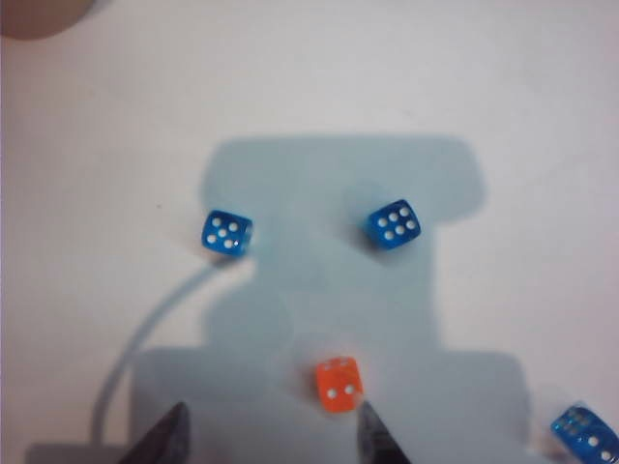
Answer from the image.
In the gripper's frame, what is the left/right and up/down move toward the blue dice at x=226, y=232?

Left by 0.017 m; up by 0.017 m

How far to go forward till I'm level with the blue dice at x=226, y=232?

0.043 m

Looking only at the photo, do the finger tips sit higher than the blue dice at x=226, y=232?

No

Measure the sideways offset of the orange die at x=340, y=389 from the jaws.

Right by 0.016 m

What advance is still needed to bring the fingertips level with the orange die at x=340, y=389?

0.019 m

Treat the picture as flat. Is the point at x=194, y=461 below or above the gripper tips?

Below

